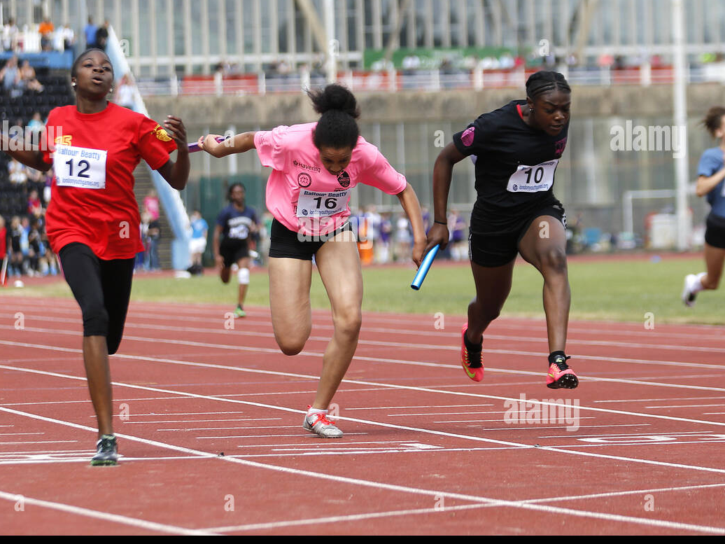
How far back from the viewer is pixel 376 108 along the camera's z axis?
54.8 metres

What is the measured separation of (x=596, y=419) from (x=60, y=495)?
13.7 ft

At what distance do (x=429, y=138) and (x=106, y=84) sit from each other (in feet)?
164

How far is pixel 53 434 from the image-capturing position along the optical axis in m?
8.31

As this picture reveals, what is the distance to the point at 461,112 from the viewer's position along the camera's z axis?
54921 mm

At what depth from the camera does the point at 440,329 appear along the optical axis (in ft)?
58.6

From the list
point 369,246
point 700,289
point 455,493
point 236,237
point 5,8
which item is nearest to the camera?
point 455,493

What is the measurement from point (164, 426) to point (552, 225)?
8.95ft

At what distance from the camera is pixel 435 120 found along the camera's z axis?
55.4 m

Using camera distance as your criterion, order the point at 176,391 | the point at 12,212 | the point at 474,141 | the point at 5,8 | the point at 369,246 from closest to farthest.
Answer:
the point at 474,141 → the point at 176,391 → the point at 12,212 → the point at 369,246 → the point at 5,8

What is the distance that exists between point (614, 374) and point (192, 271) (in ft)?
93.2

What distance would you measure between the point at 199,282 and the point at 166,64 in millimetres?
34927

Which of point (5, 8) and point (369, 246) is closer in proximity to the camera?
point (369, 246)

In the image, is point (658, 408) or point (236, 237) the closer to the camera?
point (658, 408)

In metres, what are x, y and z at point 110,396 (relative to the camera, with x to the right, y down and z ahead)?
(-1.26, 0.62, 7.12)

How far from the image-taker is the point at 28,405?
991 cm

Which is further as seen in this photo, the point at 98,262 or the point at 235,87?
the point at 235,87

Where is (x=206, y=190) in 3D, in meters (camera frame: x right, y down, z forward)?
(-5.02, -2.64, 46.08)

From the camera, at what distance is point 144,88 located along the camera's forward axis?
172 ft

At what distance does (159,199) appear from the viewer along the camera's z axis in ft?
150

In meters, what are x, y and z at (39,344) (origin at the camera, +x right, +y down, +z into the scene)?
(-3.61, 0.81, 15.93)

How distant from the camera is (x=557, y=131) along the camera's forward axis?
8.93 meters

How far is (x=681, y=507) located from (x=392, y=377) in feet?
21.2
